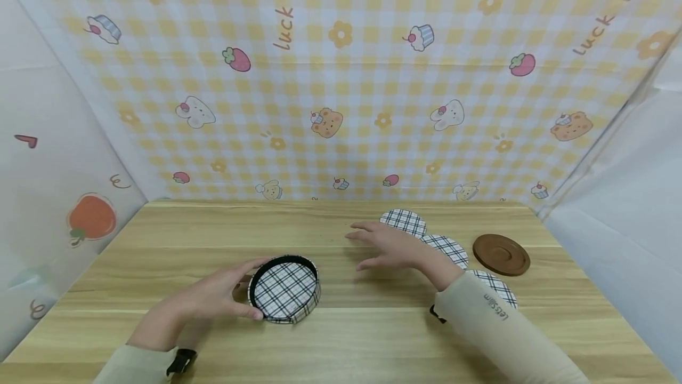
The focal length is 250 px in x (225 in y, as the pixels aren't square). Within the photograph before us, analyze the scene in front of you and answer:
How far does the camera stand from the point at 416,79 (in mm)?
462

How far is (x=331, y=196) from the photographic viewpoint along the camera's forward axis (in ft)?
2.121

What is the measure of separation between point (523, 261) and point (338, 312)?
394 millimetres

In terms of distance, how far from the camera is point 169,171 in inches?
22.94

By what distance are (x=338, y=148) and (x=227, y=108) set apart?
0.770ft

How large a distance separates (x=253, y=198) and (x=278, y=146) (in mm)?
189

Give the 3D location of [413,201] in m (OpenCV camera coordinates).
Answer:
(0.183, 0.029, 0.663)

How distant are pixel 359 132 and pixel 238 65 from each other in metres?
0.258

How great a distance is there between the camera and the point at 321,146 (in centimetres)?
54.1

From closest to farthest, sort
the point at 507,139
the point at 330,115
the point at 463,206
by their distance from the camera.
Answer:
the point at 330,115 < the point at 507,139 < the point at 463,206

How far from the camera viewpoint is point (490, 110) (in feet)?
1.660

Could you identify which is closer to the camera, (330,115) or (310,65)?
(310,65)

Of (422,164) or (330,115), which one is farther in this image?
(422,164)

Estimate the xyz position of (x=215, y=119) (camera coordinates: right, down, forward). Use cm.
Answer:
(-26.0, -16.1, 49.9)

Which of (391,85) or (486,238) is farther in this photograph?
(486,238)

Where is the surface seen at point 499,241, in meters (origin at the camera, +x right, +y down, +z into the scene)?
(0.345, 0.123, 0.552)

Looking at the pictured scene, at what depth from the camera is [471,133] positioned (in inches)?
21.40

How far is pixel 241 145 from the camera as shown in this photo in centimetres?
54.4

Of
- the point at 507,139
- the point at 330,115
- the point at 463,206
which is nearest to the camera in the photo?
the point at 330,115

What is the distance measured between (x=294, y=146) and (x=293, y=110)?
0.092m

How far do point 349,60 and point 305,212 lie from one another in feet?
1.236

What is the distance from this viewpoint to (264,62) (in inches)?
16.70

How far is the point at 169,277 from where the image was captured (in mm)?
465
